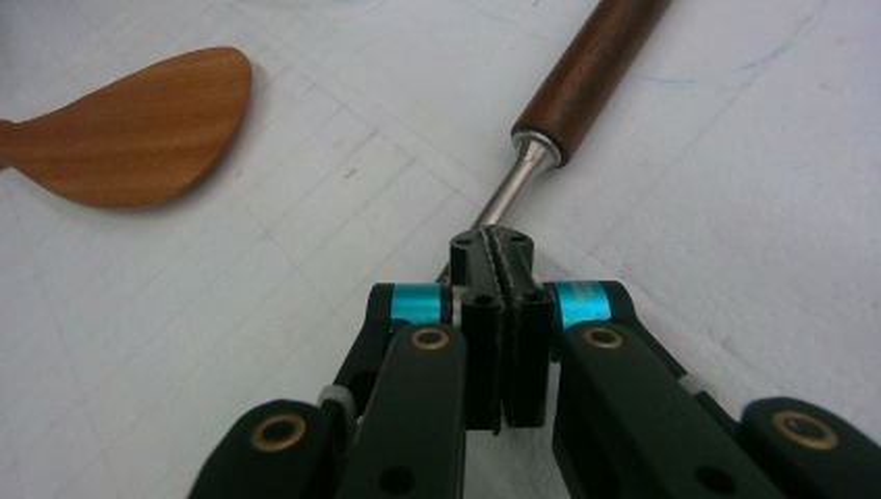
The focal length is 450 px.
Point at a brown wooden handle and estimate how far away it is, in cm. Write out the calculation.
Pixel: (564, 109)
Edges: (566, 50), (616, 84)
Span in pixels = √((616 - 566)² + (84 - 50)²) = 60 px
Actual span ≈ 1.6 cm
Distance from the camera = focal length · actual span / span in pixels = 450 · 1.6 / 60 = 12.0 cm
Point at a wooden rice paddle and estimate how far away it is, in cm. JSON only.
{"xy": [117, 150], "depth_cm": 17.0}
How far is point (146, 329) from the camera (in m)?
0.135
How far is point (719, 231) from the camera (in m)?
0.102
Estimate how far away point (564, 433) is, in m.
0.072
